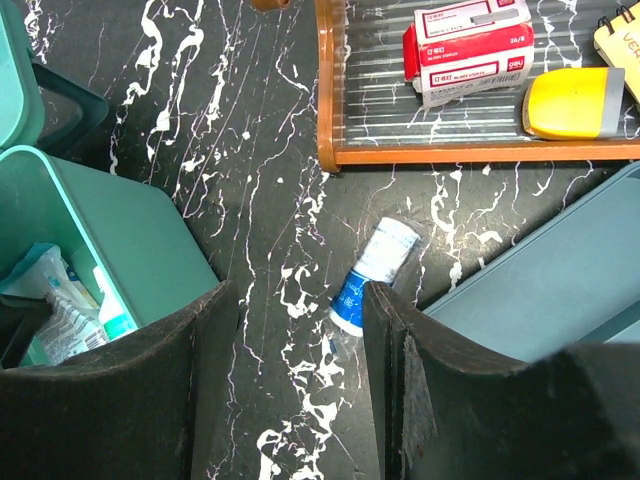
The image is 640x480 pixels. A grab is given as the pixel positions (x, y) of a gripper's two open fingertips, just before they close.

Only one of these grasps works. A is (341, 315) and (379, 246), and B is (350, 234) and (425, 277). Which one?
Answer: B

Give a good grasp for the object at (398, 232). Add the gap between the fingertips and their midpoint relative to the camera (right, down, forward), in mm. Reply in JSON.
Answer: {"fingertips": [[343, 255], [407, 293]], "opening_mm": 54, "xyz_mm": [40, 22, 288]}

